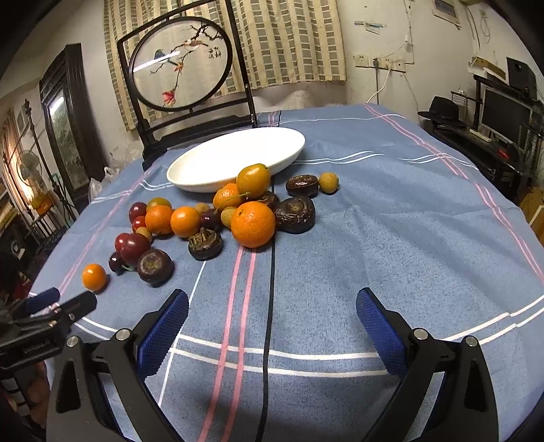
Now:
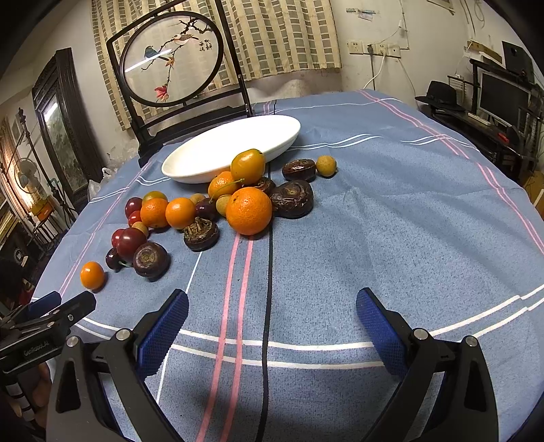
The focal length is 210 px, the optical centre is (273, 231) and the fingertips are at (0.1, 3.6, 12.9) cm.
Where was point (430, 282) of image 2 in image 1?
[423, 298]
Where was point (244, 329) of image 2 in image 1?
[246, 338]
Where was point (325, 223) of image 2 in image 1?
[325, 239]
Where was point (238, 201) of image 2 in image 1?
[244, 214]
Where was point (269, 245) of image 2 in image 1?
[271, 258]
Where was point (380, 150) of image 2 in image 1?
[381, 167]
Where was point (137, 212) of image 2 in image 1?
[141, 217]
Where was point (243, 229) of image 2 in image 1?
[247, 242]
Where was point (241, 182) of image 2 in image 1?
[246, 195]
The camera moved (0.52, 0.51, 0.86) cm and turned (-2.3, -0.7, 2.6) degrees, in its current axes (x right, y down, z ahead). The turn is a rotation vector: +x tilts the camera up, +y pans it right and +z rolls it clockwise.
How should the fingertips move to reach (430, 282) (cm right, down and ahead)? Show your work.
Match in image 1: (423, 298)
Lens distortion: too large to triangulate
Estimated depth ≈ 11.6 cm
Right of the camera ≈ 11.4 cm
Down from the camera ≈ 3.7 cm
From the fingertips = (right, down, depth) - fingertips = (11.4, 3.7, 11.6) - (0.1, 3.6, 12.9) = (11.3, 0.1, -1.3) cm
If I closed now, would that point be between the fingertips? no
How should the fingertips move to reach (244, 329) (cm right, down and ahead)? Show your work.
Match in image 1: (246, 338)
Lens distortion: noticeable, but triangulation still works here
Without the rotation = (246, 338) rotated by (2.3, 0.7, -2.6) degrees = (254, 328)
Shift in x = 254 - 244 = 10 px
Pixels from centre = 254 - 273 = -19 px
Depth = (focal length · move right - pixels from centre · move ahead) / shift = (210 · 0.52 - (-19) · 0.86) / 10 = (109.2 - (-16.34)) / 10 = 125.54 / 10 = 12.6 cm
Right of the camera ≈ -1.9 cm
Down from the camera ≈ 6.5 cm
From the fingertips = (right, down, depth) - fingertips = (-1.9, 6.5, 12.6) - (0.1, 3.6, 12.9) = (-2.0, 2.9, -0.3) cm
If I closed now, would that point be between the fingertips? no
